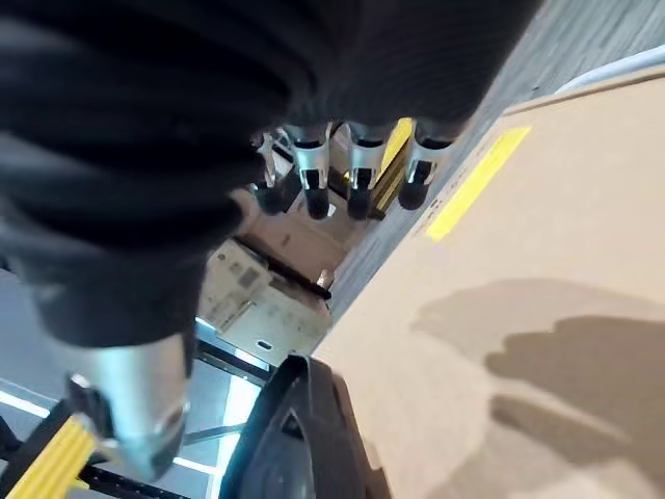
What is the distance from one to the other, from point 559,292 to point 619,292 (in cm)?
2.4

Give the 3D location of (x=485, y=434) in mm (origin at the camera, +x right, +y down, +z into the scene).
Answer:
(70, 70, 136)

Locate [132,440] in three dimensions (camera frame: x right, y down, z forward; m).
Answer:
(-0.048, 0.046, 0.086)

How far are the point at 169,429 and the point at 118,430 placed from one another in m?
0.01

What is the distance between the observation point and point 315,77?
2.56 inches

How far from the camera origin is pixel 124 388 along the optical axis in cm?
7.2

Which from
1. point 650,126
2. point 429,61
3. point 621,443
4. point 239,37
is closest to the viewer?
point 239,37

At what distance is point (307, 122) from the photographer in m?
0.09

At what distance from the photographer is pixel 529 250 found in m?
0.18

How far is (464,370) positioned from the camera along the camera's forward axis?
0.17 metres

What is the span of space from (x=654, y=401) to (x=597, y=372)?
1.9cm

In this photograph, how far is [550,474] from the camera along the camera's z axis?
0.11m

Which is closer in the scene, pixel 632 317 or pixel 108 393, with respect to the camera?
pixel 108 393

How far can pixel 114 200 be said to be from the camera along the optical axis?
5.2 centimetres

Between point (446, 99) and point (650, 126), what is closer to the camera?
point (446, 99)

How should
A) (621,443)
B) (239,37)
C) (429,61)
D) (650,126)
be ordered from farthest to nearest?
(650,126)
(621,443)
(429,61)
(239,37)

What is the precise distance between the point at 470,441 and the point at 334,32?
0.510ft

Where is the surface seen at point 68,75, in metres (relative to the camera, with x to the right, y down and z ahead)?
(-0.032, -0.024, 0.042)

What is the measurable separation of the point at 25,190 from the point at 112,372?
0.130ft

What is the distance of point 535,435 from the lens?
0.12 metres

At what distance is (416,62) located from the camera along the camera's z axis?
0.234ft

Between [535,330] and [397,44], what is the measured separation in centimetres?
13.5
